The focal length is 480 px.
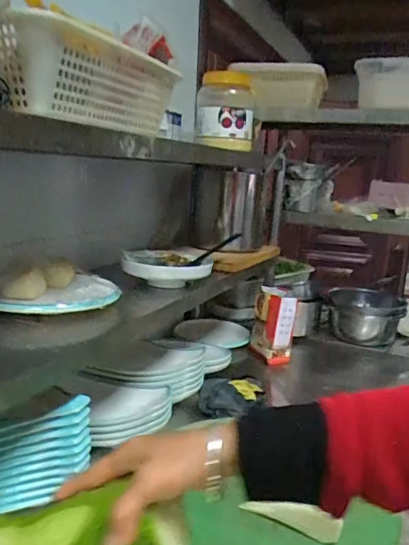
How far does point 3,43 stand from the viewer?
57.9 cm

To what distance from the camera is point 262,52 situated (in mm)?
2170

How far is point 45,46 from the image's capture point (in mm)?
573

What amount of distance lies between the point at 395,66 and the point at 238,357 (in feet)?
3.145

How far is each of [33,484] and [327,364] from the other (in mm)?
922

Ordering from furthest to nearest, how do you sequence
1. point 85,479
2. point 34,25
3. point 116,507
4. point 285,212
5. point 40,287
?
point 285,212 > point 40,287 > point 34,25 > point 85,479 > point 116,507

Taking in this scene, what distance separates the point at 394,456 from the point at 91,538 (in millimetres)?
234

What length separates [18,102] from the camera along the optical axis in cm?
59.8

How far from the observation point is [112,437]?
36.08 inches

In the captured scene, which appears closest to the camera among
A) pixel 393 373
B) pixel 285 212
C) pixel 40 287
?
pixel 40 287

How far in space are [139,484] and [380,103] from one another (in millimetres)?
1475

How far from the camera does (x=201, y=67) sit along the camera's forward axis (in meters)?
1.495

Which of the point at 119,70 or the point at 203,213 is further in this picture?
the point at 203,213

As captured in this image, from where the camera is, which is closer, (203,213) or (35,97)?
(35,97)

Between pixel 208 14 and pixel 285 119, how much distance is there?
0.661 metres

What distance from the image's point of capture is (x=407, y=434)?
346mm

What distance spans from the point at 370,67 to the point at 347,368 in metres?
0.900

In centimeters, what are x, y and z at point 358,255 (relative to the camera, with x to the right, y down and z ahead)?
(82.8, -9.1, 255.5)

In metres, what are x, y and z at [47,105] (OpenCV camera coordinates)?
(-0.199, -0.213, 0.607)

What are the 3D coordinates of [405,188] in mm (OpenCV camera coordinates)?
(661, -277, 1561)

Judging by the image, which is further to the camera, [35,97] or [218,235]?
[218,235]

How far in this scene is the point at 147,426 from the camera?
37.04 inches

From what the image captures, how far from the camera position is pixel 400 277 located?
258.4cm
